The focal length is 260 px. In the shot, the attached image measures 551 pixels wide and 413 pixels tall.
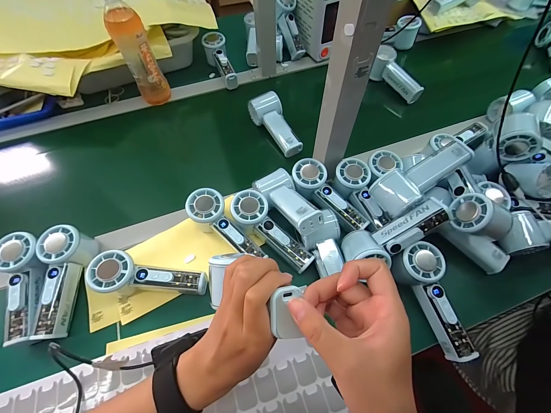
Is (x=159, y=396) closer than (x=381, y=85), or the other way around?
(x=159, y=396)

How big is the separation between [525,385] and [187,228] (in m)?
0.625

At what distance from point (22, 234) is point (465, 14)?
40.75 inches

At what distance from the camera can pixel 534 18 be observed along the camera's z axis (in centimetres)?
76.4

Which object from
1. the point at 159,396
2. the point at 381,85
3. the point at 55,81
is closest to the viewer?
the point at 159,396

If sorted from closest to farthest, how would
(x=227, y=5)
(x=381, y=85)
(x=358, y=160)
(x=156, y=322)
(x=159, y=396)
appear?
1. (x=159, y=396)
2. (x=156, y=322)
3. (x=358, y=160)
4. (x=381, y=85)
5. (x=227, y=5)

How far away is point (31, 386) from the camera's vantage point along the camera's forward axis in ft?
1.091

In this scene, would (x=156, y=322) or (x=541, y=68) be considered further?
(x=541, y=68)

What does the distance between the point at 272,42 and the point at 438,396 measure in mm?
1266

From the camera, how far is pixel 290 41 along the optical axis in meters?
0.655

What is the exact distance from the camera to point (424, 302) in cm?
36.9

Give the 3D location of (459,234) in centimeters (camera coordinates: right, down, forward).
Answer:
(28.7, 4.4, 40.7)

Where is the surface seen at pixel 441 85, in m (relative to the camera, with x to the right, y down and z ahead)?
(0.563, -0.412, 0.884)

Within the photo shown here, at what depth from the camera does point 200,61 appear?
680 millimetres

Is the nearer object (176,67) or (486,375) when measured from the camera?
(486,375)

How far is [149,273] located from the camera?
1.196ft

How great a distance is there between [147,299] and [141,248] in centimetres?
8.2

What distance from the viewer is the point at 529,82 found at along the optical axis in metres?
0.698

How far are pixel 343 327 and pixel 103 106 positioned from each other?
0.697 meters

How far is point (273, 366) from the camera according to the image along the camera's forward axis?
0.343m

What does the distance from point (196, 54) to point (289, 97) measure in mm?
321

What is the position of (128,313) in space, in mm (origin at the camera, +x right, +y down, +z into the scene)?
(-216, 157, 383)

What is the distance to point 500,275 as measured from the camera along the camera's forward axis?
1.372 ft
